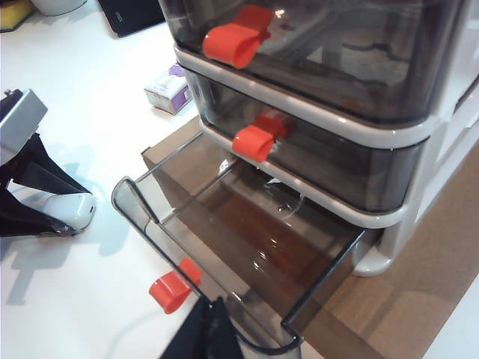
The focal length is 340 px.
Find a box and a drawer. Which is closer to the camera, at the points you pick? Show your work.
Box: at (168, 93), depth ≈ 45.1 cm
Drawer: at (272, 252), depth ≈ 20.5 cm
Depths: 20.5 < 45.1
Closer to the camera: drawer
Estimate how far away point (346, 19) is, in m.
0.10
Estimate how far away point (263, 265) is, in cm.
21.2
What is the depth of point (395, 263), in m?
0.19
